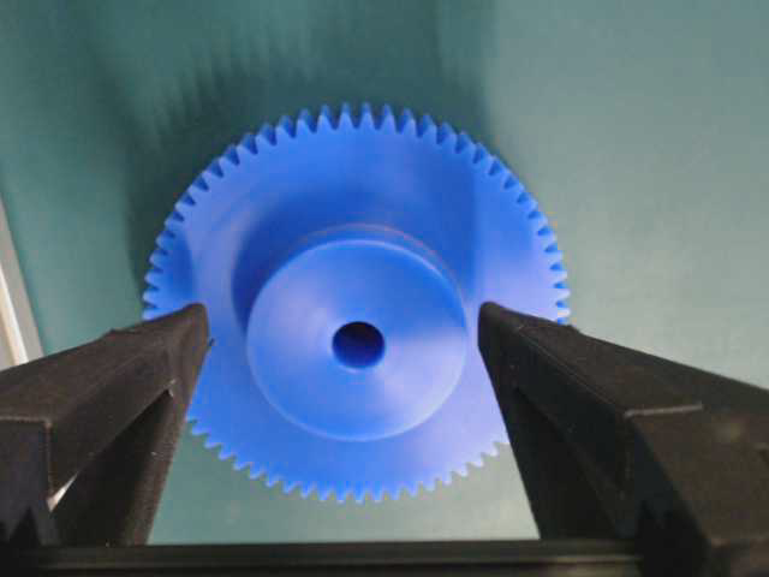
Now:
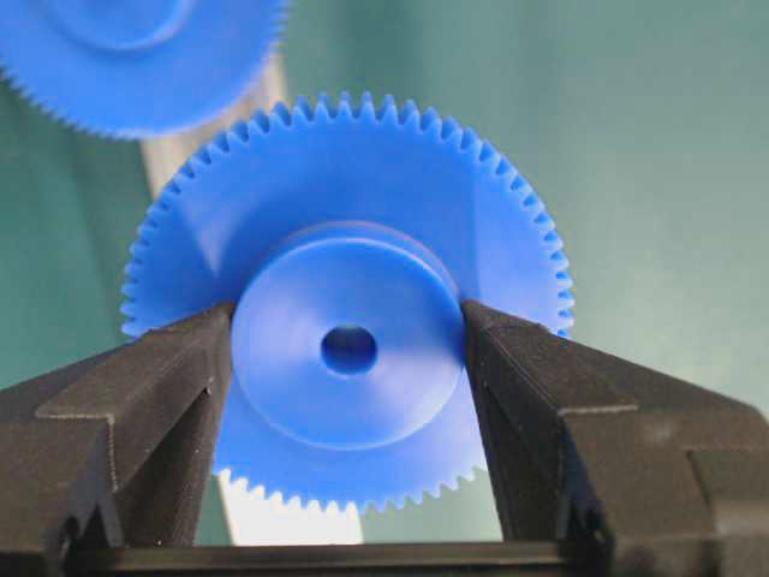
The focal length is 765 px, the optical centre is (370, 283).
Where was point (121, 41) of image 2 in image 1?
out of view
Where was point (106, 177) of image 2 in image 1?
out of view
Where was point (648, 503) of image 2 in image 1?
on the gripper
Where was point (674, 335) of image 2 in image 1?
hidden
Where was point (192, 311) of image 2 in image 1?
moved
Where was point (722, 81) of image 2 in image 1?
out of view
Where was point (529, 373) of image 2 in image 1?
on the gripper
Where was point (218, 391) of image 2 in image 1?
moved
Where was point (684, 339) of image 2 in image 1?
hidden
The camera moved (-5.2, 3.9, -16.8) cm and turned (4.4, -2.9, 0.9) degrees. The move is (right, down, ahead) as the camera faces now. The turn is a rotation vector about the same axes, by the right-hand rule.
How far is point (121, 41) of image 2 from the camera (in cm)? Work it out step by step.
In image 1: out of view, so can't triangulate
Estimated depth ~ 29.0 cm
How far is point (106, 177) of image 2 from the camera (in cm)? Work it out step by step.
In image 1: out of view, so can't triangulate
Estimated depth ~ 36.3 cm
